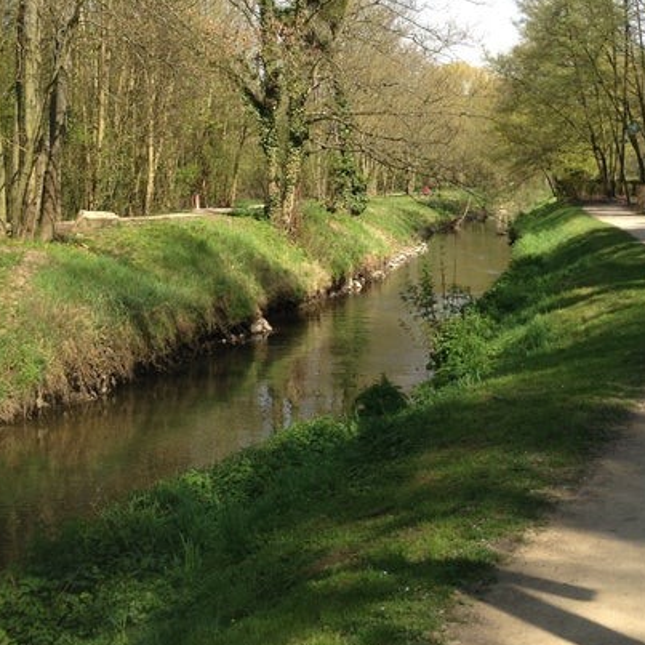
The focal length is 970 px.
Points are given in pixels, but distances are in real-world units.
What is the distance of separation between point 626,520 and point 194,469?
5.90 meters

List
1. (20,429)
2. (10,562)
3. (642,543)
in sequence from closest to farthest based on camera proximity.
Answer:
1. (642,543)
2. (10,562)
3. (20,429)

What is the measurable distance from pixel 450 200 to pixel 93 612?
49.1 m

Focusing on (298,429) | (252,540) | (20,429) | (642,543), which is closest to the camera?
(642,543)

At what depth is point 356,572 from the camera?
18.0 ft

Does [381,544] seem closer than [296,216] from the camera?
Yes

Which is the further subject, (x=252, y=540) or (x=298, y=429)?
(x=298, y=429)

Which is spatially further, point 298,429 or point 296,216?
point 296,216

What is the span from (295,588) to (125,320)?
1207 centimetres

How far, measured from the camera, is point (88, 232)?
20912 mm

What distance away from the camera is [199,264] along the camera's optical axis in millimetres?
20943

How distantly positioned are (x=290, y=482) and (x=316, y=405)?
601 centimetres

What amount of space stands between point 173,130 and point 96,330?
17261 mm

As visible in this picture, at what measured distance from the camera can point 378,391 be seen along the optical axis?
11243 mm

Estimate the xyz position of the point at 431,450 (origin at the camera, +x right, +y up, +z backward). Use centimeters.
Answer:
(88, -104, -795)

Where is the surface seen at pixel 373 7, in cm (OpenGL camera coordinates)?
(144, 885, -2674)

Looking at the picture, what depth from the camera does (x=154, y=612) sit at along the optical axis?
22.5 feet

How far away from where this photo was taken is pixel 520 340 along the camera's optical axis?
12618mm

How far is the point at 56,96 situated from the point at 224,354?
6289 mm

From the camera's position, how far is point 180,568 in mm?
7522

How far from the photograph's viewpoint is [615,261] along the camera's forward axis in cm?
1902

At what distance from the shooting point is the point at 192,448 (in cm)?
1282

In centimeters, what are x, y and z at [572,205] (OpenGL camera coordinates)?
(1247, 584, -4809)
